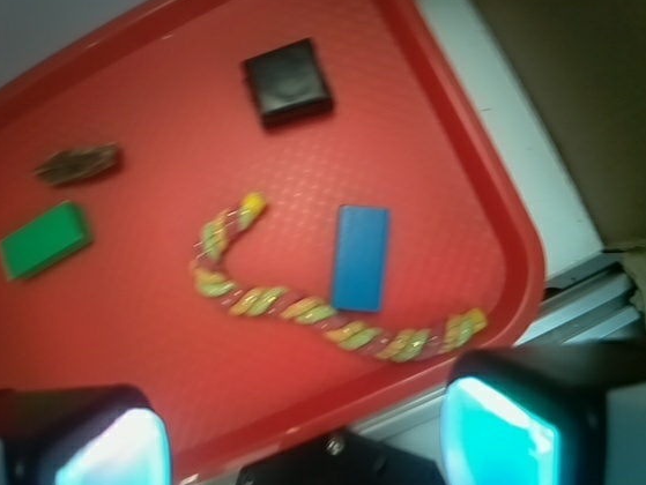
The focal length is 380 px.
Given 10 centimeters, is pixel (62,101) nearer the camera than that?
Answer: No
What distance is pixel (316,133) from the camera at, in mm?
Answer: 244 millimeters
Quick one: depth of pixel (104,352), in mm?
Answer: 228 millimeters
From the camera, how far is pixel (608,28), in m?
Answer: 0.174 meters
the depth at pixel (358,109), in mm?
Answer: 245 millimeters
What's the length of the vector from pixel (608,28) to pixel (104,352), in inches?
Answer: 13.0 inches
